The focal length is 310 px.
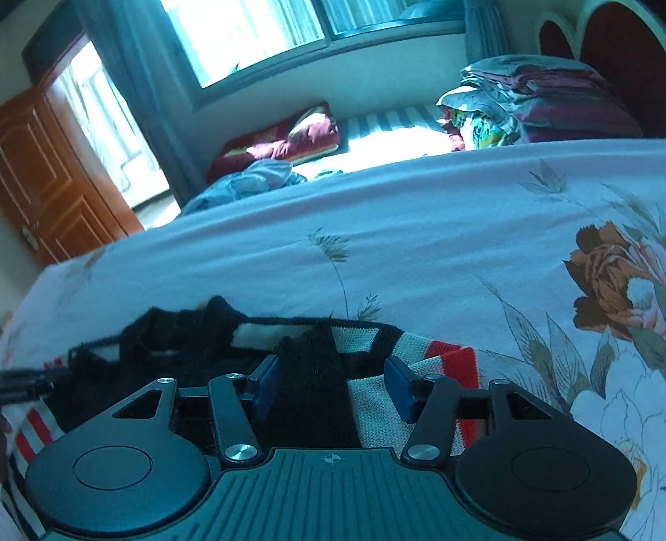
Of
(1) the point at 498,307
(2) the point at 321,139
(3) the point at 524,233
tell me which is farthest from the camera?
(2) the point at 321,139

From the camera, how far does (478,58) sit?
45.24 inches

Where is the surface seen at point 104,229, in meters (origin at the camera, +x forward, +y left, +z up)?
(2.019, 1.864, 0.474)

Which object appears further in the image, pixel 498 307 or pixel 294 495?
pixel 498 307

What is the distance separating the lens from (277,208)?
0.37m

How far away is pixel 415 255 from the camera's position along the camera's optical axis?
0.814 ft

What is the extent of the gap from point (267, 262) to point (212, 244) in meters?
0.11

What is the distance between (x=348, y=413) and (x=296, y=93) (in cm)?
175.5

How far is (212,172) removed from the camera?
1295 mm

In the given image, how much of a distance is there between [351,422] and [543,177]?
0.31 metres

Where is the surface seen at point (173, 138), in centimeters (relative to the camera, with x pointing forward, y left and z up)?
(154.9, 95.8, 90.3)

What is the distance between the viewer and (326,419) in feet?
0.49

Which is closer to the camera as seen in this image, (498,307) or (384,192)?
(498,307)

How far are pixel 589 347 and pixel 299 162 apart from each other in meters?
1.23

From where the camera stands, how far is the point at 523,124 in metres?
0.59

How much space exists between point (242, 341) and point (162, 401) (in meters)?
0.17

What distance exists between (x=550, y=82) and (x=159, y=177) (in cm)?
370.2

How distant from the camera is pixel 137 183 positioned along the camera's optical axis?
3.19 metres

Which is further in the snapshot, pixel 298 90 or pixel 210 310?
pixel 298 90

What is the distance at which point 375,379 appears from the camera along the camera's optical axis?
0.543 ft

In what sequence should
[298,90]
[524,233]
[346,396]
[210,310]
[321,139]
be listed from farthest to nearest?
[298,90] → [321,139] → [210,310] → [524,233] → [346,396]

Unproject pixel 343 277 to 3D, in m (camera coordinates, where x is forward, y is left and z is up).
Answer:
(0.258, -0.009, 0.008)

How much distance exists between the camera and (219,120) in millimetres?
1577
